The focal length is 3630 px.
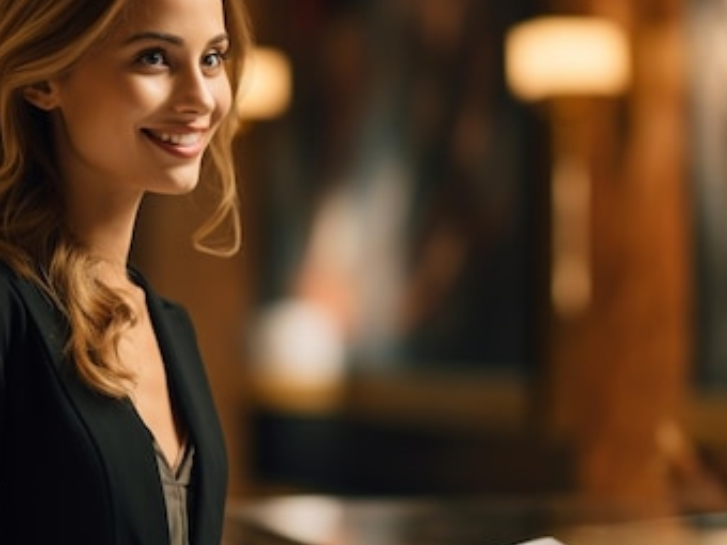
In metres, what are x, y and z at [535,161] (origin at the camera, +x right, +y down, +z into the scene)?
(0.80, -0.51, 16.82)

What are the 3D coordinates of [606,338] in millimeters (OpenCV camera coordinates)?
(1085, 296, 16253)

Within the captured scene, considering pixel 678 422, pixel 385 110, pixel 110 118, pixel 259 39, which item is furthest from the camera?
pixel 259 39

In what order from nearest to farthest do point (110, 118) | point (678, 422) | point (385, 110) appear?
point (110, 118) < point (678, 422) < point (385, 110)

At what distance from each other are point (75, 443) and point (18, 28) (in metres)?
0.63

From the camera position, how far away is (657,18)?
613 inches

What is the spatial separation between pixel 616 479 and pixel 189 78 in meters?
11.6

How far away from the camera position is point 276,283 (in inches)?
939

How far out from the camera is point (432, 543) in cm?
715

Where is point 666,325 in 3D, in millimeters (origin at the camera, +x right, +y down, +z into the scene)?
(1304, 230, 15675)

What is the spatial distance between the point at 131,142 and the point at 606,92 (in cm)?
1141

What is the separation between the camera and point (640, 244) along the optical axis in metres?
15.9

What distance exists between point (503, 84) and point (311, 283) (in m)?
5.35

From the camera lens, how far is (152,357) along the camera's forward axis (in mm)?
5029

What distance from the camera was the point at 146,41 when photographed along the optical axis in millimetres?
4690

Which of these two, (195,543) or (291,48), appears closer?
(195,543)

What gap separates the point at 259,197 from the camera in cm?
2472

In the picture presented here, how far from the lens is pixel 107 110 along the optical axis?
15.4 ft

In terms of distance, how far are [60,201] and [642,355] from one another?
11.1m

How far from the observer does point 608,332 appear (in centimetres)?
1624

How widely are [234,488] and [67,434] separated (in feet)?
66.0

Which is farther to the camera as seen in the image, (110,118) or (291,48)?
(291,48)

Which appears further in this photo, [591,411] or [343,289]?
[343,289]
